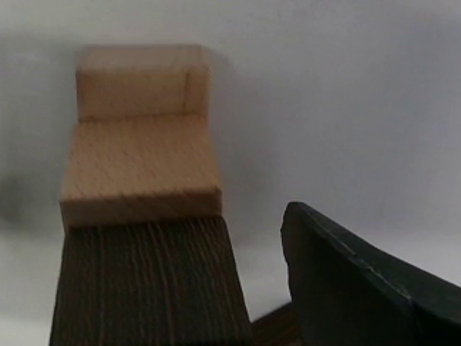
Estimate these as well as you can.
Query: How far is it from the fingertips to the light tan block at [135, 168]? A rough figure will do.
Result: 0.04 m
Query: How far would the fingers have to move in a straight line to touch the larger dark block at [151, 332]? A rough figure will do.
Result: 0.07 m
